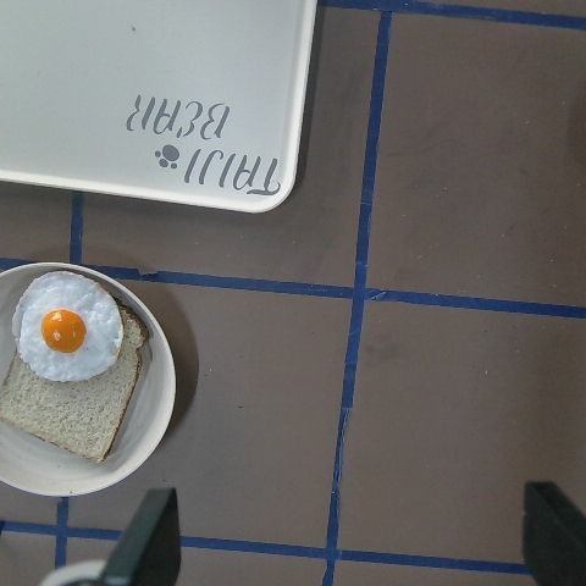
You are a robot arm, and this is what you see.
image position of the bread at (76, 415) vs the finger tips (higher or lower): higher
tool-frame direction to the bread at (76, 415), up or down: down
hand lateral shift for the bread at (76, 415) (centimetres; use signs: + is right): -20.8
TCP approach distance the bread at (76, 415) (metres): 0.314
